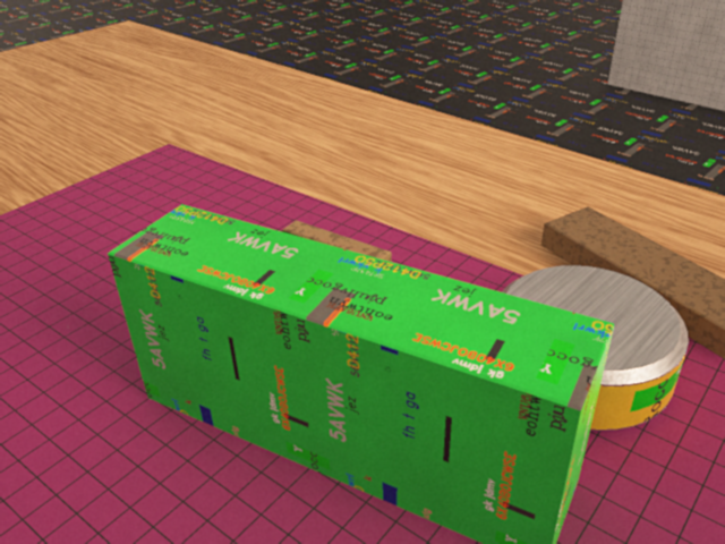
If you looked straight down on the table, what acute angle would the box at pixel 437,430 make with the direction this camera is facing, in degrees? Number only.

60

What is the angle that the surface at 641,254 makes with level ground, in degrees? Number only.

0

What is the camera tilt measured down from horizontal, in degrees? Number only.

34

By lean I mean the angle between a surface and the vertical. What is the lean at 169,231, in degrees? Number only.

90

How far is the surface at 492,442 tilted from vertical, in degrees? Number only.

0

